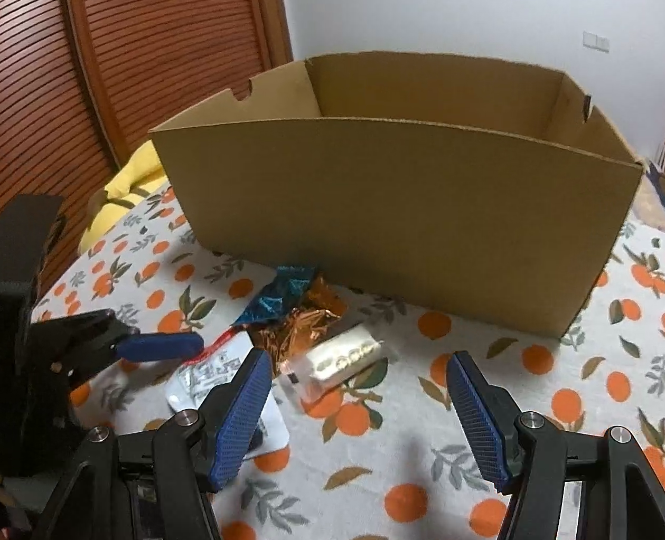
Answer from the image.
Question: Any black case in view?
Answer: No

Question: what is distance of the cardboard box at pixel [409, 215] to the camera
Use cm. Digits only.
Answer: 15

